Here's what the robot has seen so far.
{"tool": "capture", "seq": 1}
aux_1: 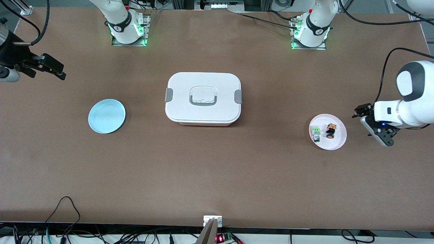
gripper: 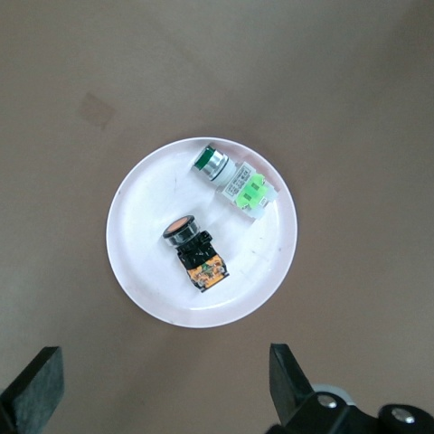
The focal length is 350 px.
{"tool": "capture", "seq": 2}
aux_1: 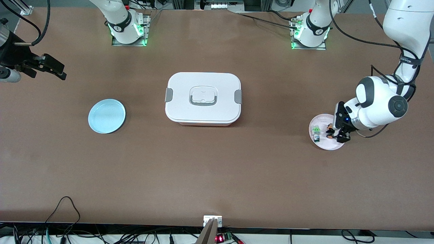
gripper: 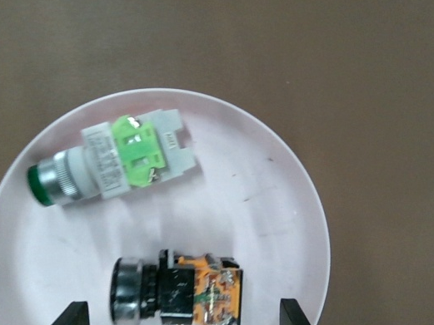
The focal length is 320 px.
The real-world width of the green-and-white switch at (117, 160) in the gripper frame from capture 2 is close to 3.6 cm.
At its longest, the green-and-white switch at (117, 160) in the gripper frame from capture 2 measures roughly 7.6 cm.
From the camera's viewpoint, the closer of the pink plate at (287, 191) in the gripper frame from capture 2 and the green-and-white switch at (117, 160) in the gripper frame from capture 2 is the green-and-white switch.
